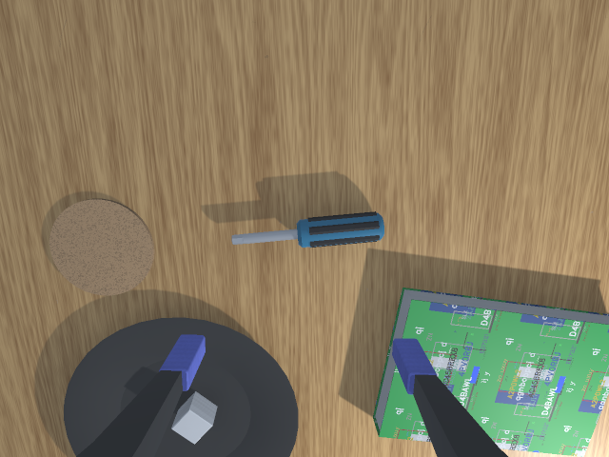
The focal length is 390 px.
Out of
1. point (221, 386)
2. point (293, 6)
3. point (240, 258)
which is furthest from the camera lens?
point (221, 386)

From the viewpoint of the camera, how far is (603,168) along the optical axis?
0.350 metres

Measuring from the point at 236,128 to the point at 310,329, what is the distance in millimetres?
197

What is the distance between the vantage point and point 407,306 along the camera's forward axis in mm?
356

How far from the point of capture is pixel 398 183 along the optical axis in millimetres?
346

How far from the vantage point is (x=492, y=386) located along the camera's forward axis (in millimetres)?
369

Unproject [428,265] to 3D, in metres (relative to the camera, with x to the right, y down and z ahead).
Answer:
(0.115, 0.034, 0.366)

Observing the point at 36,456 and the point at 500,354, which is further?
the point at 36,456

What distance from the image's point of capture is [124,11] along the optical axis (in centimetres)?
30.3

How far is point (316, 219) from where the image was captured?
0.333 m

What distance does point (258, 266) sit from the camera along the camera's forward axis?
1.177 feet

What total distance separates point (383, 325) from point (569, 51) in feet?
0.930

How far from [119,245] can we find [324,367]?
0.223 m

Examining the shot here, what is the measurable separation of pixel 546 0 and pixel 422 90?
0.384 feet

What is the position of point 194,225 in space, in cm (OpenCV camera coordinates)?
(-9.7, -0.3, 34.7)

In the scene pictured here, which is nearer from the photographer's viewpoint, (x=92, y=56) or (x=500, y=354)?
(x=92, y=56)

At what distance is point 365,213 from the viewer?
1.097 feet
